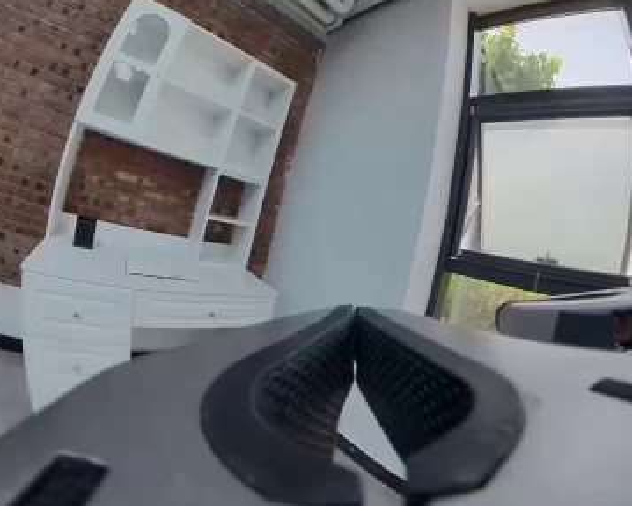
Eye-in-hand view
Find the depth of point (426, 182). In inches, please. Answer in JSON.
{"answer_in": 43.0}
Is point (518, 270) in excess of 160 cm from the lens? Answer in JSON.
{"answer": false}
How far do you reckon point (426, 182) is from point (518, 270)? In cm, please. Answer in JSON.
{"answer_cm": 58.8}
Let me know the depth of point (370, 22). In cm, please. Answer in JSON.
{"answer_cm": 141.3}
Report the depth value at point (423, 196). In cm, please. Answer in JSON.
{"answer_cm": 110.5}
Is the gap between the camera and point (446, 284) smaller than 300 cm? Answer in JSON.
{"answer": true}
